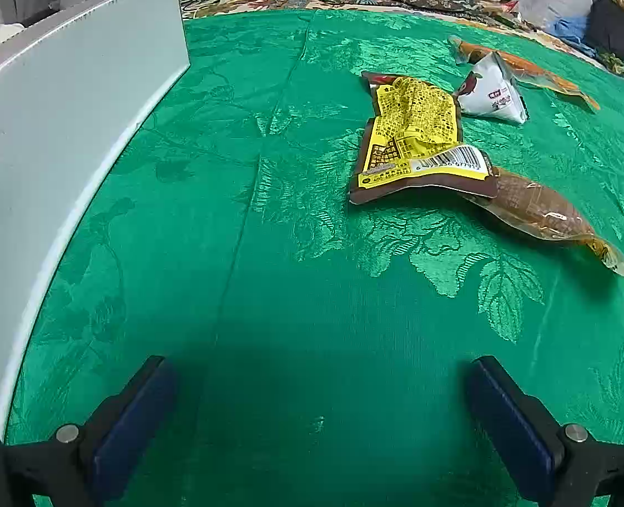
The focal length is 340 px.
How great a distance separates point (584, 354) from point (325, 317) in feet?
0.372

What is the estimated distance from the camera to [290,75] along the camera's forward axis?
9.80 inches

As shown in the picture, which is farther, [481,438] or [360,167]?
[360,167]

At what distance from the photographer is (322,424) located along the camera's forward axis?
10.0 cm

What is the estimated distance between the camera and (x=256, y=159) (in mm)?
181

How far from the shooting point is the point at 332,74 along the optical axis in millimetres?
249

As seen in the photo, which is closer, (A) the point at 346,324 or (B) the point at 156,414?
(B) the point at 156,414

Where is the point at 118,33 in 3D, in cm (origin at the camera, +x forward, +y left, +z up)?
(16.2, 12.6, 14.3)

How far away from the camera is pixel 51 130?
127mm

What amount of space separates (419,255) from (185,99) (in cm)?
21.0

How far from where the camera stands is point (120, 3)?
0.500 feet

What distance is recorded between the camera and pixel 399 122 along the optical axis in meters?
0.183

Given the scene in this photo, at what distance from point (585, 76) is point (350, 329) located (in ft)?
1.676

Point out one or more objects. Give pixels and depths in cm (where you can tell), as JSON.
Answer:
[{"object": "long orange packet", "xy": [532, 71], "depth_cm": 26.2}, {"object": "small white triangle pack", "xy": [496, 93], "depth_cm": 19.6}, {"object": "tall white box wall", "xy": [10, 146]}, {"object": "yellow snack bag", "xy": [418, 135], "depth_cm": 15.8}, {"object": "big green cloth", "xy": [293, 235], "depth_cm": 14.8}]

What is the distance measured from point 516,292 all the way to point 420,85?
0.153 metres

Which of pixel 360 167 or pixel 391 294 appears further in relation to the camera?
pixel 360 167

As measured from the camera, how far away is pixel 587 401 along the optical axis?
94mm

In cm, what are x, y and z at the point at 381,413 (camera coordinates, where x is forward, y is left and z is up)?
(10.2, -2.2, -5.2)
